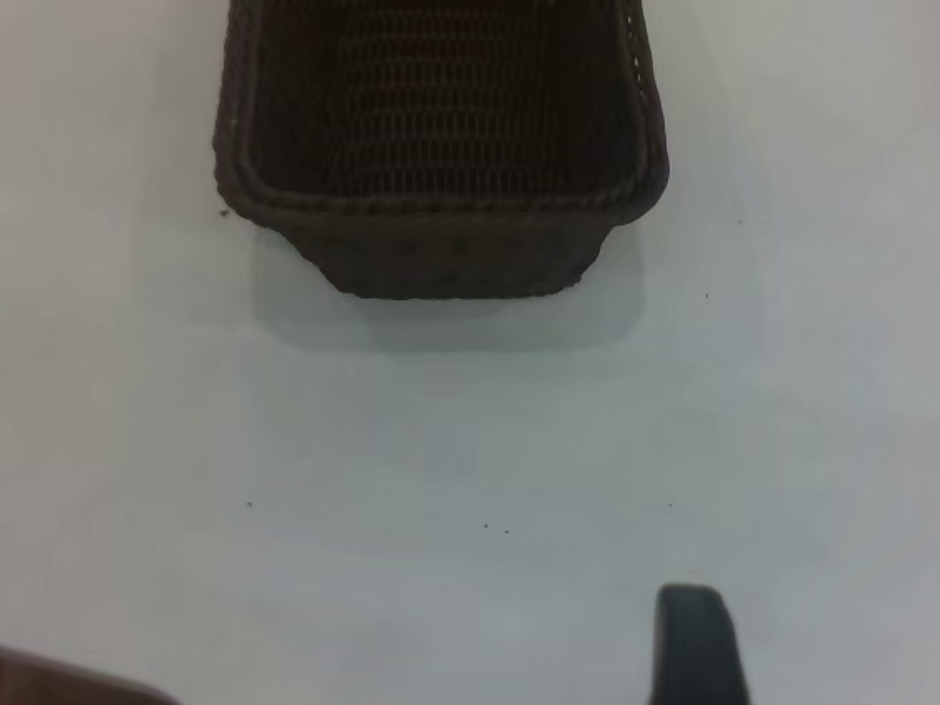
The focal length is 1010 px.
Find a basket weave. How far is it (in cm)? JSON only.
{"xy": [440, 148], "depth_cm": 54.4}
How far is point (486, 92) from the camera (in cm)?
56.7
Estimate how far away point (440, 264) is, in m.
0.456
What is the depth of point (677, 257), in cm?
54.9
